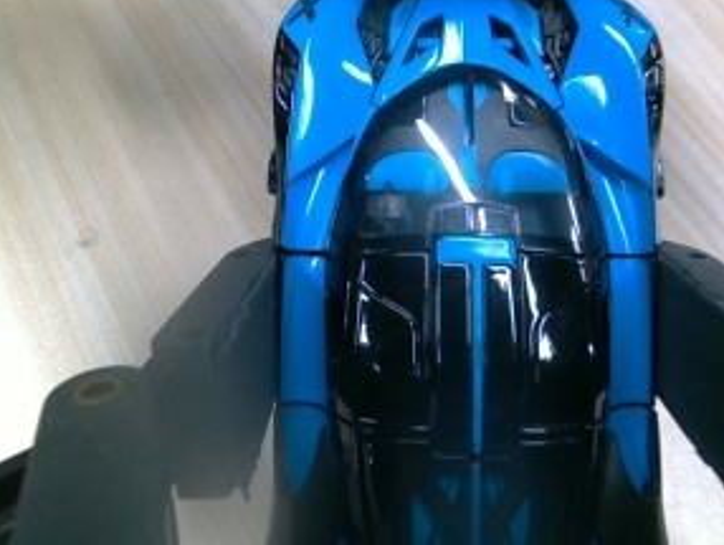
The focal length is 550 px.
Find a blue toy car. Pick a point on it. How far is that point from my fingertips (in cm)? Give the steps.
Where the fingertips would meet: at (455, 272), depth ≈ 11.2 cm
Blue toy car: at (469, 79), depth ≈ 8.2 cm
Ahead = object depth − fingertip depth = 8.2 − 11.2 = -3.0 cm
Right of the fingertips ≈ 0.0 cm
Down from the fingertips ≈ -3.0 cm
Total distance = √(ahead² + right² + down²) = √((-3.0)² + 0.0² + (-3.0)²) = 4.2 cm
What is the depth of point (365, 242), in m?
0.078
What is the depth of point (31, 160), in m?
0.162
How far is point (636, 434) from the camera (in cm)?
7.9
